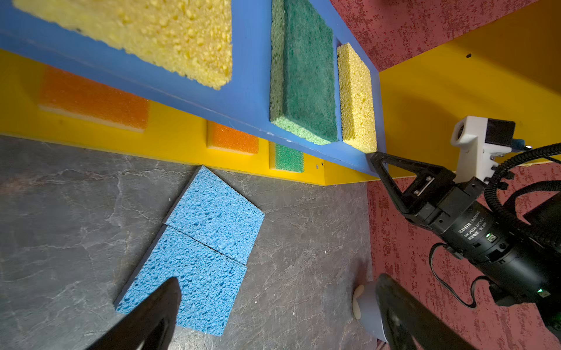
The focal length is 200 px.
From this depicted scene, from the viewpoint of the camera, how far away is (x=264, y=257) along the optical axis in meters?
0.31

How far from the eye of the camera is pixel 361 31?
45.3 centimetres

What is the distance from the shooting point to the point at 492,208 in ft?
0.69

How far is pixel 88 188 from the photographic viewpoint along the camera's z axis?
178 millimetres

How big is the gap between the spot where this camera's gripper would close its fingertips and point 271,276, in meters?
0.25

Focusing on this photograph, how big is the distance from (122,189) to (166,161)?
0.05m

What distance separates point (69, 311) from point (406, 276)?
744mm

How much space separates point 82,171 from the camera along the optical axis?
176 millimetres

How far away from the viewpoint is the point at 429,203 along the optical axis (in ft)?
0.75

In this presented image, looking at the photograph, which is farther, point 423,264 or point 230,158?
point 423,264

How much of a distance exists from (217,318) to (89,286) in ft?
0.43

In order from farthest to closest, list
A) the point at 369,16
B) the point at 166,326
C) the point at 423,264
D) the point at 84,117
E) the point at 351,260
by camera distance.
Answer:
the point at 423,264
the point at 351,260
the point at 369,16
the point at 84,117
the point at 166,326

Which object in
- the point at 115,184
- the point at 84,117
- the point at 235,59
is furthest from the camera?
the point at 115,184

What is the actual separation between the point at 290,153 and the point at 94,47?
10.98 inches

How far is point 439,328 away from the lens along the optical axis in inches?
2.47

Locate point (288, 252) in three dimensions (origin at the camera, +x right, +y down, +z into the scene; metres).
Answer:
(0.018, 0.131, 0.354)

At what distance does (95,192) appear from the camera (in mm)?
181

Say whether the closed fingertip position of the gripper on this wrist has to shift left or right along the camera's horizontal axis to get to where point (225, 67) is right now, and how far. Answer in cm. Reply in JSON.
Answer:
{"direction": "left", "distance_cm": 2.8}

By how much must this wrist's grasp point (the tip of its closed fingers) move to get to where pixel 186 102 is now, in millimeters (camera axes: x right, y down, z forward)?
(-49, -87, 13)

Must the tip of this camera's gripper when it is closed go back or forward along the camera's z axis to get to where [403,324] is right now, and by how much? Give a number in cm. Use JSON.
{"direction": "back", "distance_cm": 1.9}

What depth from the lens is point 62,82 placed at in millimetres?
151

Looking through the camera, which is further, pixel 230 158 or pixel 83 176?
pixel 230 158

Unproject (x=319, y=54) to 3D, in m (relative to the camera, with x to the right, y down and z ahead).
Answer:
(0.038, -0.102, 0.180)

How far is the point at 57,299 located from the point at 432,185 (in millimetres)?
374

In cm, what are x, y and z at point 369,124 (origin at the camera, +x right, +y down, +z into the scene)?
(12.4, -6.3, 26.9)

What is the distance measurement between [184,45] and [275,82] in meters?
0.07

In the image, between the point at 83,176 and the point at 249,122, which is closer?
the point at 249,122
